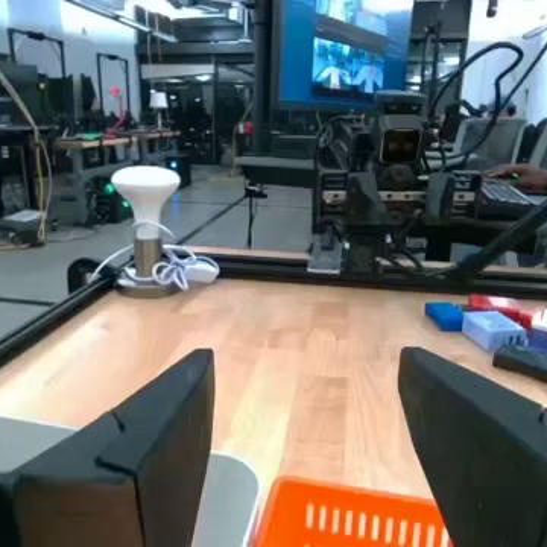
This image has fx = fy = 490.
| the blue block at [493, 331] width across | 6.6 centimeters |
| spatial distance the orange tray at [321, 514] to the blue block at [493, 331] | 36.2 centimeters |
